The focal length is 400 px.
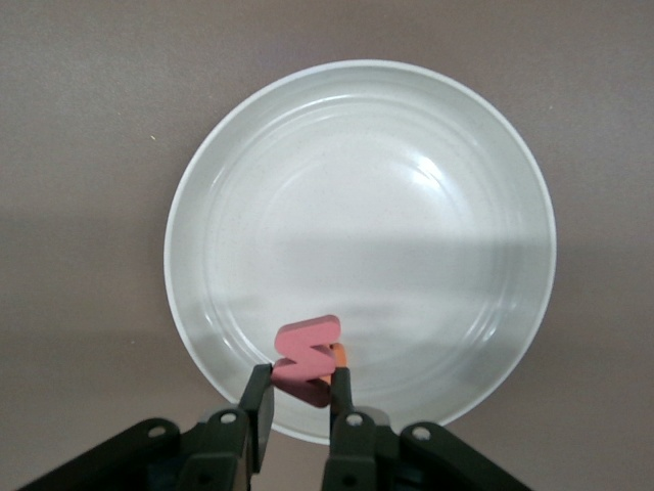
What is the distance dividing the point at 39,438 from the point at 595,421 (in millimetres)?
341

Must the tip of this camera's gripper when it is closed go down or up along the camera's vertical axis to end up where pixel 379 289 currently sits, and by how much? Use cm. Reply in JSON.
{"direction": "up", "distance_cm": 3.6}

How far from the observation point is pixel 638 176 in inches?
8.83

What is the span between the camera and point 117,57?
19.7 centimetres

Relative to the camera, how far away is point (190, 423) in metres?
0.23

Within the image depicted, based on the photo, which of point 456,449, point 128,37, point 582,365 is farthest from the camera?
point 582,365

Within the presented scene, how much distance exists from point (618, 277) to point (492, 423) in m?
0.12

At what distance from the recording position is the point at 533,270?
0.688 feet

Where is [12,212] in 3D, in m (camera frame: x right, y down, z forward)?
(-0.167, -0.018, 0.207)

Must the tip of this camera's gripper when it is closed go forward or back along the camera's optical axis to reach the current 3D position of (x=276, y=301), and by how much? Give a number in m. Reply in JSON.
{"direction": "forward", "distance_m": 0.055}

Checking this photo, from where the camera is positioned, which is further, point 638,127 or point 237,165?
point 638,127

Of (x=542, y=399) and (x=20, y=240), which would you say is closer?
(x=20, y=240)

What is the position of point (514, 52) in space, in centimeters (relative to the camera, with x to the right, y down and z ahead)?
(9.8, -10.3, 20.8)

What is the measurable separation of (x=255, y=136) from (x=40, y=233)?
0.422 ft

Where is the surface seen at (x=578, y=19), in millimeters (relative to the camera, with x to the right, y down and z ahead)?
(132, -120, 207)

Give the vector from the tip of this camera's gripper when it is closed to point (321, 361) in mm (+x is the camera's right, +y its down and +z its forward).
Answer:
(8, -15, -11)

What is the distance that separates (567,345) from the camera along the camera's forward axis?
0.788 feet

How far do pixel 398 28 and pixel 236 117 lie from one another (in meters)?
0.10

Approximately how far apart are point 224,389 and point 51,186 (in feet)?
0.46

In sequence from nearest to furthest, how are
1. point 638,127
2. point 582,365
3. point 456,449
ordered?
point 456,449, point 638,127, point 582,365

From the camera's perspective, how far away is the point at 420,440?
4.19 inches

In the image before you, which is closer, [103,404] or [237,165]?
[237,165]

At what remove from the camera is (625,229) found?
0.753 ft

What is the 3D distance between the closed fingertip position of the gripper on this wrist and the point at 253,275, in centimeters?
7.4

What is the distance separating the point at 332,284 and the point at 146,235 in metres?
0.10

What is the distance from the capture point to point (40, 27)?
192 mm

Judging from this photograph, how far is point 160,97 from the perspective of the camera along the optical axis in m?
0.20
